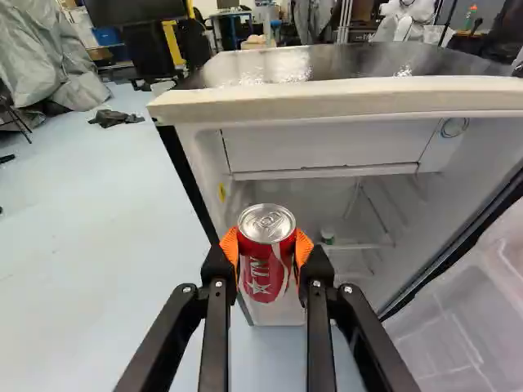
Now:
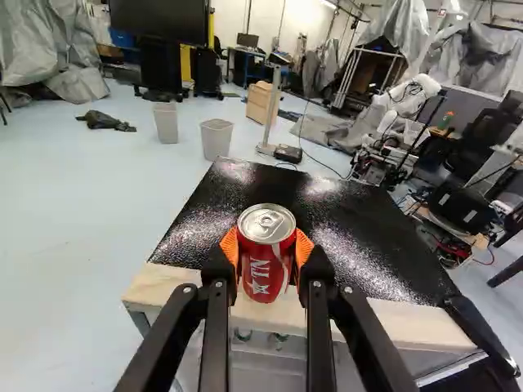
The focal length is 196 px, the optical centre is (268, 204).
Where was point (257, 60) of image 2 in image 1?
[243, 20]
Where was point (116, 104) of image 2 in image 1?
[120, 102]
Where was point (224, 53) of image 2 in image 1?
[207, 23]
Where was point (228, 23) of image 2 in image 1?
out of view
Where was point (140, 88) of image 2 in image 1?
[137, 82]
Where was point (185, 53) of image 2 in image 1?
[170, 31]
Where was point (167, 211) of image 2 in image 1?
hidden
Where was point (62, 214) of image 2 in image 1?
[101, 200]
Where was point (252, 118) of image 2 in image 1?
hidden
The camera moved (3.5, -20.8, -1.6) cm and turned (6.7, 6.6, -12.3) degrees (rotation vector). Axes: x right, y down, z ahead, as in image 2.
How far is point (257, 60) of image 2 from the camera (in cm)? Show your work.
In image 1: (243, 20)
Lens distortion: small
Without the rotation = (243, 20) rotated by (-6.7, -6.6, 12.3) degrees = (258, 54)
Parallax in y = 54 - 60 = -6 px, too small to triangulate
Depth ≈ 581.7 cm
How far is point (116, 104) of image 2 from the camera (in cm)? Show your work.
In image 1: (120, 102)
Lens distortion: small
Without the rotation = (120, 102) rotated by (-6.7, -6.6, 12.3) degrees = (117, 90)
Parallax in y = 90 - 104 = -14 px
Pixels from centre = 90 - 204 = -114 px
Depth = (focal length × move down - pixels from centre × move ahead) / parallax = (196 × (-20.8) - (-114) × (-1.6)) / (-14) = (-4076.8 - 182.4) / (-14) = -4259.2 / (-14) = 304.2 cm
